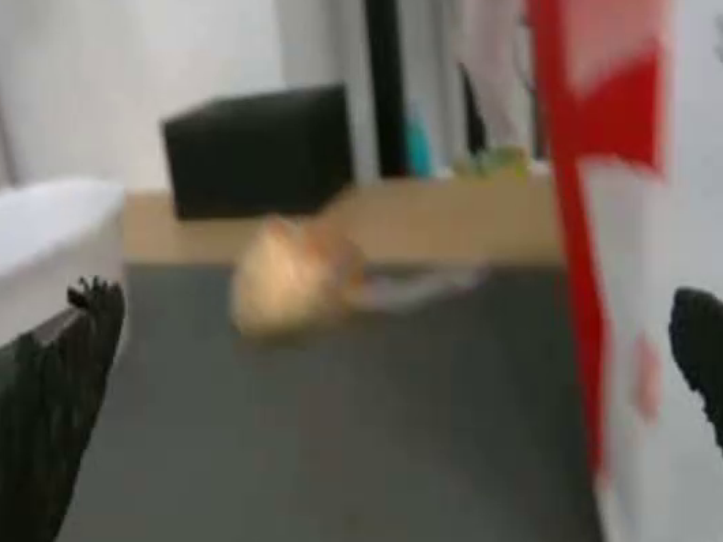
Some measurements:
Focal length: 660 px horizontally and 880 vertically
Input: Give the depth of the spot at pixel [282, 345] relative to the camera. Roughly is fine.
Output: 0.52 m
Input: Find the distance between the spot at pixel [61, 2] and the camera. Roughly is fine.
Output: 0.97 m
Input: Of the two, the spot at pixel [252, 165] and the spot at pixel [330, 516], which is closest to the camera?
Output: the spot at pixel [330, 516]
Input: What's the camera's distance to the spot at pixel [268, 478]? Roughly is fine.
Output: 0.38 m
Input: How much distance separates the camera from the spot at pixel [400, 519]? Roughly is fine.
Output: 0.34 m
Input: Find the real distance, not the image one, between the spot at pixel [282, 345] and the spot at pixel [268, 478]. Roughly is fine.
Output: 0.14 m
